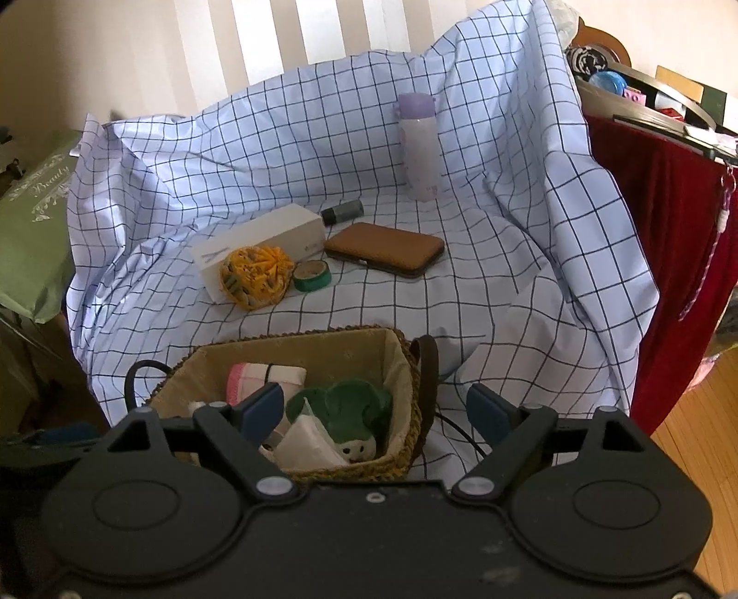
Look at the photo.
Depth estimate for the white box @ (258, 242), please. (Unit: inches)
16.4 inches

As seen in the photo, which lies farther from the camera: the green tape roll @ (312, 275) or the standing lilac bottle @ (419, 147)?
the standing lilac bottle

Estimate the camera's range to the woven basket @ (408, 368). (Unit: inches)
10.5 inches

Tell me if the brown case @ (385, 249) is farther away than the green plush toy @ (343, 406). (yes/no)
yes

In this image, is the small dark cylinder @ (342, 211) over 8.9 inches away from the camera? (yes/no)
yes

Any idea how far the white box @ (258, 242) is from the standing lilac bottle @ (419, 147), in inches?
11.5 inches

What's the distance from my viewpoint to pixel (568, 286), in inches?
12.9 inches

